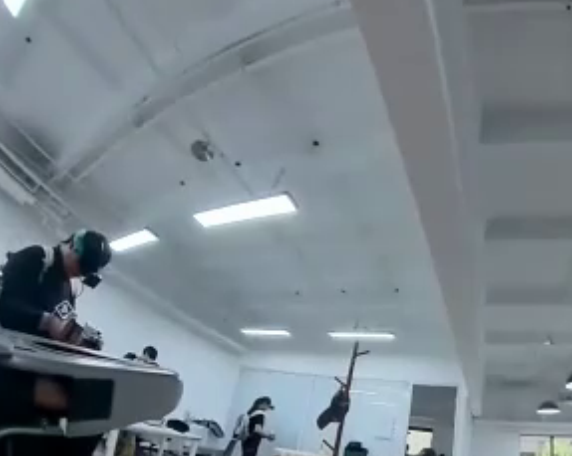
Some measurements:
Query: Depth of the point at <361, 381> from the viewer? Give it in metres.
Result: It's roughly 4.68 metres from the lens.
Query: Give the depth of the point at <519, 98> relative to the camera. Give it in metres.
Result: Its depth is about 1.76 metres.
Query: how far is the point at <272, 369> from the point at <377, 281> in real life
Give it in metres.
Result: About 3.03 metres, straight-line.
Query: Camera-wise, the point at <405, 208> or the point at <377, 281>, which is closer?
Result: The point at <405, 208> is closest.
Query: Let me know the depth of the point at <319, 275>. Give it in metres.
Result: About 4.57 metres from the camera.
Query: how far the point at <405, 208> from the point at <569, 289>
Give it in metres.
Result: Just about 2.62 metres.
